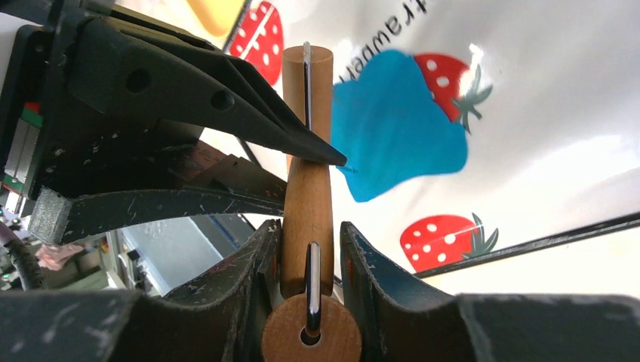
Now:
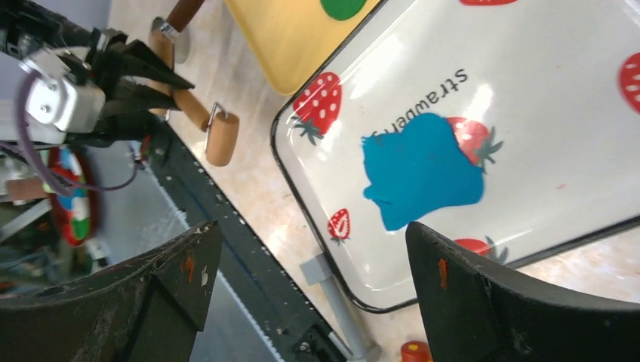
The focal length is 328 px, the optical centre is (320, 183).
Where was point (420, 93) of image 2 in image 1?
[376, 19]
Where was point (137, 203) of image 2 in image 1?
hidden
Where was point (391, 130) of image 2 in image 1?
[346, 76]
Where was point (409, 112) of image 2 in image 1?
[366, 50]
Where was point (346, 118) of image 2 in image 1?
hidden
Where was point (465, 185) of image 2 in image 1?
[444, 149]
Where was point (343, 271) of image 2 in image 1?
hidden
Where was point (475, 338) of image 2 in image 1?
on the gripper
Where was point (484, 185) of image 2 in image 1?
[468, 149]
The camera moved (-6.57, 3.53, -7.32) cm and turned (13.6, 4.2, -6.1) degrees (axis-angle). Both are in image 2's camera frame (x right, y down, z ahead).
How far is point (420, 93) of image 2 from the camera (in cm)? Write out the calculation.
In image 1: (376, 19)
Lens distortion: small
With the camera's turn undone = (376, 19) rotated by (-13.6, -4.2, 6.1) degrees = (360, 113)
Disparity in x = 360 − 420 = -60 px
Pixels from centre = 360 − 320 = 40 px
Depth = (focal length × move right − pixels from centre × move ahead) ÷ disparity = (328 × (-6.57) − 40 × (-7.32)) ÷ (-60) = (-2154.96 − (-292.8)) ÷ (-60) = -1862.16 ÷ (-60) = 31.0 cm
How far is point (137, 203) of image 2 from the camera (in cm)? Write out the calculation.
In image 1: hidden, so can't triangulate
Depth ≈ 71.8 cm
